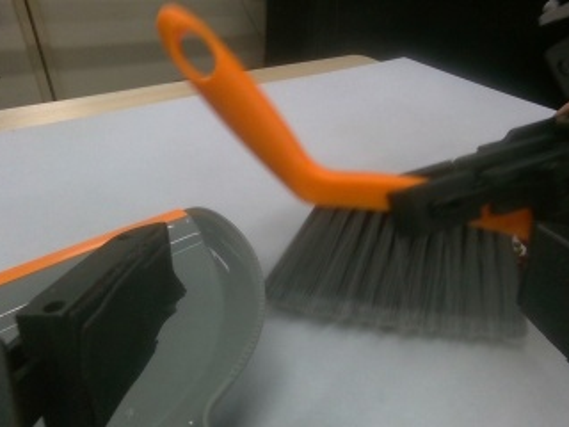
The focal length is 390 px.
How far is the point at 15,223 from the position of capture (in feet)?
0.837

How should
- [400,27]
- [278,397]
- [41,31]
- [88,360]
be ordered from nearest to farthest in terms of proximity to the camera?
[88,360], [278,397], [400,27], [41,31]

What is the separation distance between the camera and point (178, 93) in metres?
0.502

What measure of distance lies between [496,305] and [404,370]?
0.067m

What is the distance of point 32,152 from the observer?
0.322 meters

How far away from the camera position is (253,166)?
0.336m

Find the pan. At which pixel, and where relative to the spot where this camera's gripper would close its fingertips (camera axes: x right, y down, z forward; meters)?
[216,294], offset (-0.054, 0.038, 0.106)

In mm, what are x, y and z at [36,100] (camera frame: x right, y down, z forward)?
(-814, -372, 1314)

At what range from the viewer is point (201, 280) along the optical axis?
0.225m

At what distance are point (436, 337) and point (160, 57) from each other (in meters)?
1.572

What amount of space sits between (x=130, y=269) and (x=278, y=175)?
0.117 m

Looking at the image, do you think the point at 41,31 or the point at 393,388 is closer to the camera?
the point at 393,388

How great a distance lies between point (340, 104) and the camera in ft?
1.558

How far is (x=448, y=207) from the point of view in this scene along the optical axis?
6.71 inches

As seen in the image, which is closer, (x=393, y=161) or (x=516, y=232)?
(x=516, y=232)

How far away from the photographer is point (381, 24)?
1.198m

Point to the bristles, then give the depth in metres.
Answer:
[393, 274], 0.218 metres

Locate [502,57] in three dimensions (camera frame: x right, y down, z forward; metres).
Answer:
(0.480, -0.344, 0.818)

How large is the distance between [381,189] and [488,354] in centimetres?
11.0
